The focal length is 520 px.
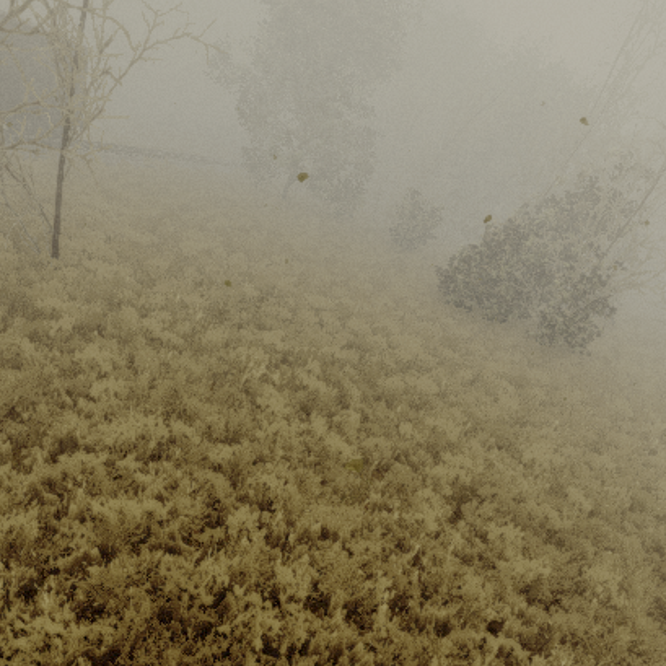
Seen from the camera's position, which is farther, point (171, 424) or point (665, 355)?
point (665, 355)

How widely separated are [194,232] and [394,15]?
22.1 metres

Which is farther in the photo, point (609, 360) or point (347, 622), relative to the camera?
point (609, 360)

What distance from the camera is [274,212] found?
28.9m

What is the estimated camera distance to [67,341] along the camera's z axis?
932 centimetres

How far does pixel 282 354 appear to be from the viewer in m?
11.3

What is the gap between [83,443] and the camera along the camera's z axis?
6.54 meters

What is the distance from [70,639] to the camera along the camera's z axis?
12.8 ft

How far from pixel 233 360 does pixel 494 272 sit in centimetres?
1193

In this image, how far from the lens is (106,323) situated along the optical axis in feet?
32.7

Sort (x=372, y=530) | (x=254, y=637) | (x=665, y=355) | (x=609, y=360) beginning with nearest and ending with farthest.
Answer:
(x=254, y=637) < (x=372, y=530) < (x=609, y=360) < (x=665, y=355)

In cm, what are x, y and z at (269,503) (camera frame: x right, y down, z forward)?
(-87, 233, 685)

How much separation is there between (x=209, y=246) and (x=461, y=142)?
22.2 meters

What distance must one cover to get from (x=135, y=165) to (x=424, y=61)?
29410mm

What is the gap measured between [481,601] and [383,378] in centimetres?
592

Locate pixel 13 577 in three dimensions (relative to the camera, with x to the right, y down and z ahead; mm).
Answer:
(-2912, 2229, 4455)

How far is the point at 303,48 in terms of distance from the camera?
95.5ft

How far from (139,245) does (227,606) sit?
40.7 ft

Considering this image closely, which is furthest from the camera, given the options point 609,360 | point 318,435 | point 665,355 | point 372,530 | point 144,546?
point 665,355

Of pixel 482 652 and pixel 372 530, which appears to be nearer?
pixel 482 652

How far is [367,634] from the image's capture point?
501 cm
